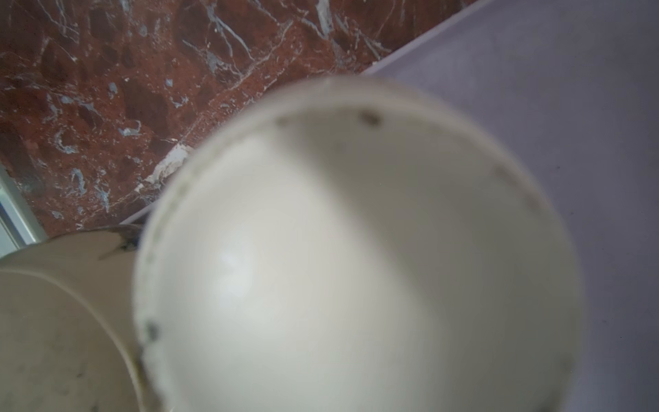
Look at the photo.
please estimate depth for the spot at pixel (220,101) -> 13.3 centimeters
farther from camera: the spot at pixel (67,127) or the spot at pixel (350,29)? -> the spot at pixel (67,127)
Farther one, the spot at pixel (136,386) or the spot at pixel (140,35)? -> the spot at pixel (140,35)
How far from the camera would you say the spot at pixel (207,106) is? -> 13.5 centimeters
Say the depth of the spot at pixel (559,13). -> 10.4 centimeters
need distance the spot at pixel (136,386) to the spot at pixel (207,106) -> 12.5 centimeters
